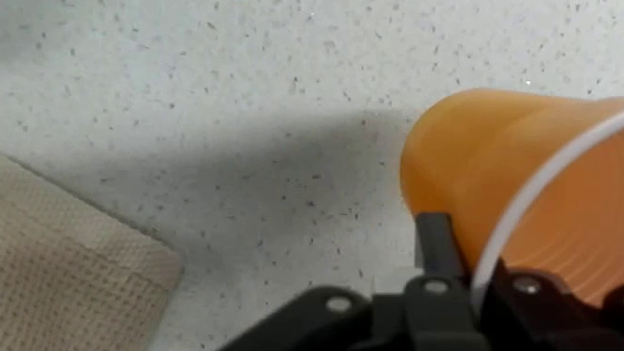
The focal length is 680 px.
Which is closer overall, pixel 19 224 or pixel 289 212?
pixel 19 224

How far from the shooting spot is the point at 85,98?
29.4 cm

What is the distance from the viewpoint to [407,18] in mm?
300

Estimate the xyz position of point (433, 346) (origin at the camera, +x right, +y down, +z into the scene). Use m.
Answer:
(0.018, 0.026, 0.101)

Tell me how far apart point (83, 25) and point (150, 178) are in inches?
2.80

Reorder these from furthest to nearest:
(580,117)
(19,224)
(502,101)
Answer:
(19,224) > (502,101) > (580,117)

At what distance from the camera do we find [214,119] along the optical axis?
0.304 meters

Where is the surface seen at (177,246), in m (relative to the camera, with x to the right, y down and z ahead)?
(-0.064, 0.033, 0.322)

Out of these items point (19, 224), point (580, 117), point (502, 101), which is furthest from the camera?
point (19, 224)

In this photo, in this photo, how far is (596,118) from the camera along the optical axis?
144mm

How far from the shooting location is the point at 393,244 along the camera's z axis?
0.337m

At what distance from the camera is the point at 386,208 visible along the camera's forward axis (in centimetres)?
33.0

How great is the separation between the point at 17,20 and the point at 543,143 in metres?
0.222

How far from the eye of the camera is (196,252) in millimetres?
325

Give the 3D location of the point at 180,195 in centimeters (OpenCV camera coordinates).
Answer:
(-6.0, 0.9, 31.4)

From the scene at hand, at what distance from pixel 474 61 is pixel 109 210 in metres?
0.179

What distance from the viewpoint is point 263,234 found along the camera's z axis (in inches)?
12.82

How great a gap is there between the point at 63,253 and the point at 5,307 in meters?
0.036

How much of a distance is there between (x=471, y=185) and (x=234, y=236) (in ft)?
0.584

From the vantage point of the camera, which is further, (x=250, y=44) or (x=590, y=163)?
(x=250, y=44)

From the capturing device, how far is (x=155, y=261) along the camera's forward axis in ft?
1.041

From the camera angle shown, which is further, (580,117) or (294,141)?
(294,141)

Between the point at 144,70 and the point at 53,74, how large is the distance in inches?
1.47
